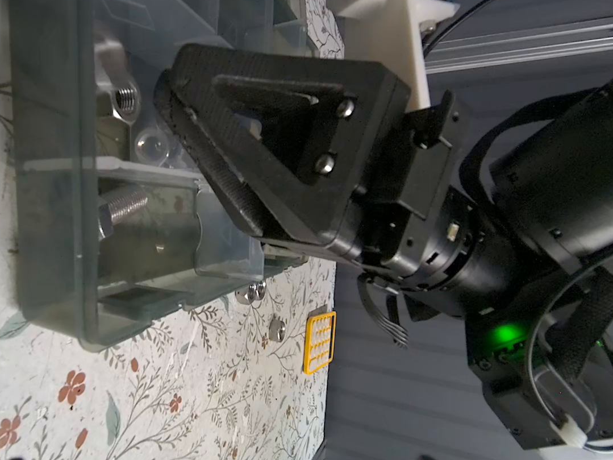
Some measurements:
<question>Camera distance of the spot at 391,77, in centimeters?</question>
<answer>About 16.0 cm from the camera.</answer>
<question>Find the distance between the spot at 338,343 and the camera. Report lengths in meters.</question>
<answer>About 0.827 m.</answer>
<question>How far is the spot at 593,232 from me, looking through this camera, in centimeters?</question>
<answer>Somewhere near 19.9 cm.</answer>
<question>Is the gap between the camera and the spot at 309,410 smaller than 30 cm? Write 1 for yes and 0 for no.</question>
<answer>0</answer>
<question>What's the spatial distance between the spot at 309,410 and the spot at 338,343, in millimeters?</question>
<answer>That's roughly 190 mm.</answer>
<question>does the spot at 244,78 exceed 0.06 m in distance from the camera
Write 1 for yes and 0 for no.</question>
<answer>1</answer>
